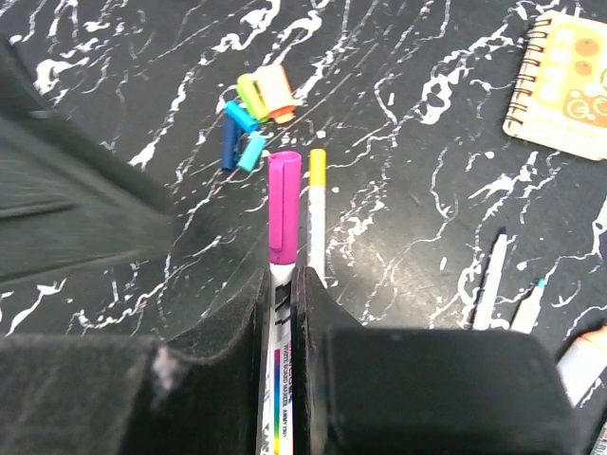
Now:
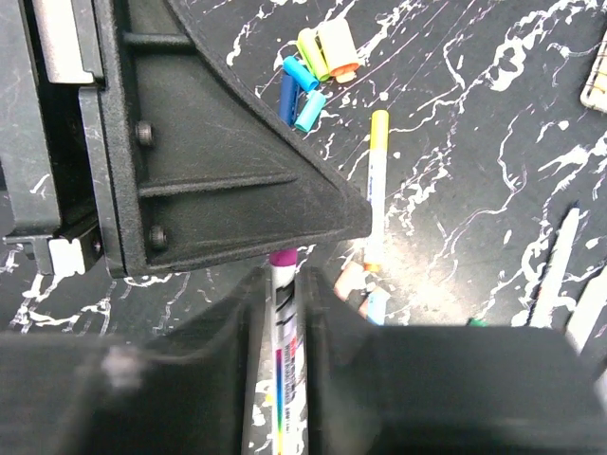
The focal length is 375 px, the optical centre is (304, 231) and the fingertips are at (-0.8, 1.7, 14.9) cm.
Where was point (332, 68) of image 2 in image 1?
[270, 111]
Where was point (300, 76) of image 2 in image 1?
[240, 119]
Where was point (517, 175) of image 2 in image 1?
[449, 204]
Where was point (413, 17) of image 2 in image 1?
[346, 59]
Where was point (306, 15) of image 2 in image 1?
[246, 61]
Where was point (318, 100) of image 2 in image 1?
[257, 140]
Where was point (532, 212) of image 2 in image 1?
[465, 239]
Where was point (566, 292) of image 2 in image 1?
[500, 314]
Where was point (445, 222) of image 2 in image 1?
[383, 252]
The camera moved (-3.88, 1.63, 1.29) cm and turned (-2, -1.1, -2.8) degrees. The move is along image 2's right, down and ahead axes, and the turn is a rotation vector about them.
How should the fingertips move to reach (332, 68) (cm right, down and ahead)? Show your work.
In image 1: (270, 111)
Lens distortion: small
Without the rotation = (270, 111) rotated by (2, 1.1, 2.8) degrees = (283, 95)
Disparity in x = 283 - 332 = -49 px
Pixels from centre = 283 - 304 = -21 px
Depth = (focal length * move right - pixels from centre * move ahead) / disparity = (375 * (-3.88) - (-21) * 1.29) / (-49) = (-1455 - (-27.09)) / (-49) = -1427.91 / (-49) = 29.1 cm
Right of the camera = (x - centre x) * depth / focal length = (332 - 304) * 29.1 / 375 = 2.2 cm
Down from the camera = (y - centre y) * depth / focal length = (68 - 231) * 29.1 / 375 = -12.6 cm
From the fingertips = (right, down, depth) - fingertips = (2.2, -12.6, 29.1) - (-0.8, 1.7, 14.9) = (3.0, -14.3, 14.2) cm
Between the fingers? no
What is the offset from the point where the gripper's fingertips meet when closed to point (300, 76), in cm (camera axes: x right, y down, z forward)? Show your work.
In image 1: (240, 119)
Lens distortion: small
Without the rotation = (240, 119) rotated by (2, 1.1, 2.8) degrees = (253, 102)
Disparity in x = 253 - 300 = -47 px
Pixels from centre = 253 - 304 = -51 px
Depth = (focal length * move right - pixels from centre * move ahead) / disparity = (375 * (-3.88) - (-51) * 1.29) / (-47) = (-1455 - (-65.79)) / (-47) = -1389.21 / (-47) = 29.6 cm
Right of the camera = (x - centre x) * depth / focal length = (300 - 304) * 29.6 / 375 = -0.3 cm
Down from the camera = (y - centre y) * depth / focal length = (76 - 231) * 29.6 / 375 = -12.2 cm
From the fingertips = (right, down, depth) - fingertips = (-0.3, -12.2, 29.6) - (-0.8, 1.7, 14.9) = (0.5, -13.9, 14.7) cm
Between the fingers? no
